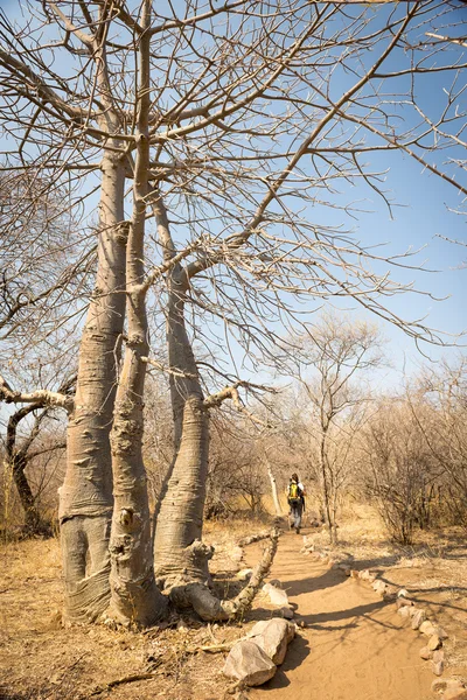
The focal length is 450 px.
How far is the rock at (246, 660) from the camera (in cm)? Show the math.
Opposite edges: (228, 653), (274, 675)
Real span: about 30.8 cm
Span in pixels = sqrt((274 - 228)^2 + (675 - 653)^2) = 51 px
Depth = focal length * real span / span in pixels = 450 * 30.8 / 51 = 271.8 cm
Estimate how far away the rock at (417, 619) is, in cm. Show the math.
Opposite edges: (424, 610), (411, 628)
Real span: about 17.9 cm
Span in pixels = sqrt((424 - 411)^2 + (628 - 610)^2) = 22 px
Depth = focal length * real span / span in pixels = 450 * 17.9 / 22 = 366.1 cm
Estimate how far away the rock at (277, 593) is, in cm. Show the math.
Opposite edges: (262, 589), (288, 602)
Real span: about 27.8 cm
Span in pixels = sqrt((288 - 262)^2 + (602 - 589)^2) = 29 px
Depth = focal length * real span / span in pixels = 450 * 27.8 / 29 = 431.4 cm
